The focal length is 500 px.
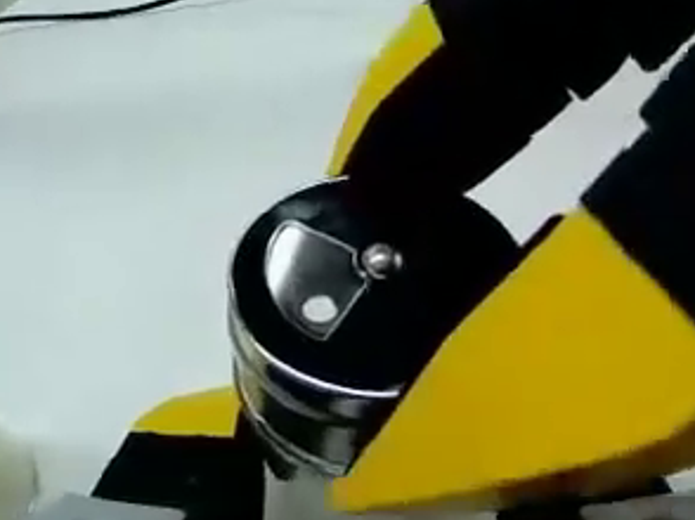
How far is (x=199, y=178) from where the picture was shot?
8.82 inches

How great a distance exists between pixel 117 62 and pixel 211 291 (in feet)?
0.812

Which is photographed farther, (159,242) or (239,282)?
(159,242)

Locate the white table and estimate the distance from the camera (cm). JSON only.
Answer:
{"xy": [107, 152], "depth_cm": 23.9}

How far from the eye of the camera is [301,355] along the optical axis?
0.060 meters

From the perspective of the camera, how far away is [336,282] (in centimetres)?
6.6

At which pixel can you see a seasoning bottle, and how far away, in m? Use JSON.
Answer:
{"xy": [320, 360], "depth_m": 0.060}

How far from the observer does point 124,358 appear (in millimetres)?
154

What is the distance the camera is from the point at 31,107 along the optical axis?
27.5 centimetres

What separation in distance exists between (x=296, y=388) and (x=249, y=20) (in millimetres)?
406

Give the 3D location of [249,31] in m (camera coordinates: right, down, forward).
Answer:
(-0.082, -0.181, 0.366)

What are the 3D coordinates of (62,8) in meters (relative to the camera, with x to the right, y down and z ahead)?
(-0.332, -0.266, 0.444)

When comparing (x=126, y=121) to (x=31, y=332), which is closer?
(x=31, y=332)

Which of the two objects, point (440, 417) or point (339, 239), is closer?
point (440, 417)

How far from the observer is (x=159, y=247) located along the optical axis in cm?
19.2

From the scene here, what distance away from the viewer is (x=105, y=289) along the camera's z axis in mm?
174

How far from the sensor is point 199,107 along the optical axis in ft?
0.899

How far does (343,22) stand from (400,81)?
352mm

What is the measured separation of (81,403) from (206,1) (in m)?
0.429
